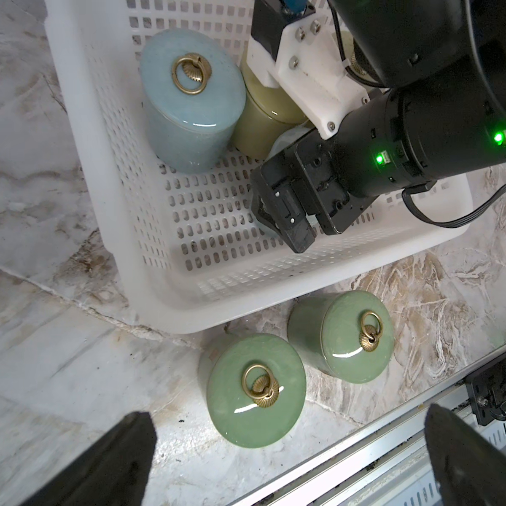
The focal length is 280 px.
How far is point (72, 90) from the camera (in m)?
0.174
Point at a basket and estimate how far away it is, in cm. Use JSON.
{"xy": [203, 269], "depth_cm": 29.0}
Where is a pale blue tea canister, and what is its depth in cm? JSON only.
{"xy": [189, 74], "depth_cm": 20.7}
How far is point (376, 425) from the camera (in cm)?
35.3
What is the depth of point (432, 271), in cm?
42.3
